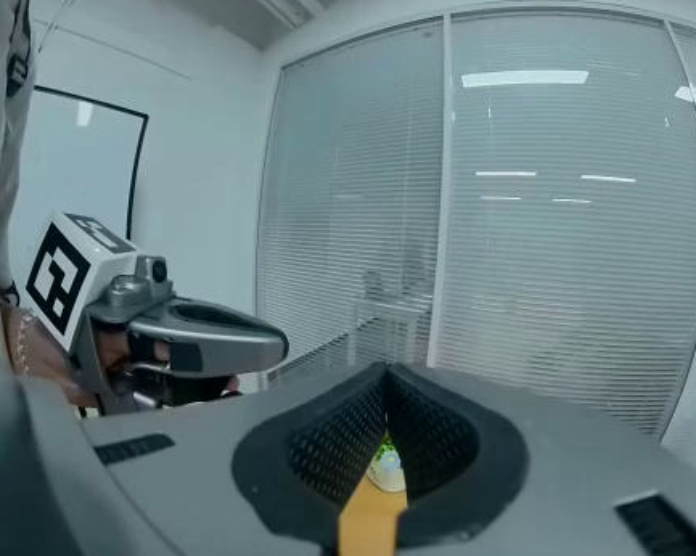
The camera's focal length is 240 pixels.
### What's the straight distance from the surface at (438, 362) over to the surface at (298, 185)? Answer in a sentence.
The segment joining the surface at (438, 362) and the surface at (298, 185) has a length of 117.5 cm.

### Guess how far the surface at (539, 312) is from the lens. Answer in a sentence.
The surface at (539, 312) is at a depth of 72.4 cm.

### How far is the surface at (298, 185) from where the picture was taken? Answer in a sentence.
Relative to the camera, the surface at (298, 185) sits at a depth of 134.8 cm.

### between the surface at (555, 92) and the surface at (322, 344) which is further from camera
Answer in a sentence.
Measured from the camera, the farther of the surface at (555, 92) and the surface at (322, 344) is the surface at (322, 344).

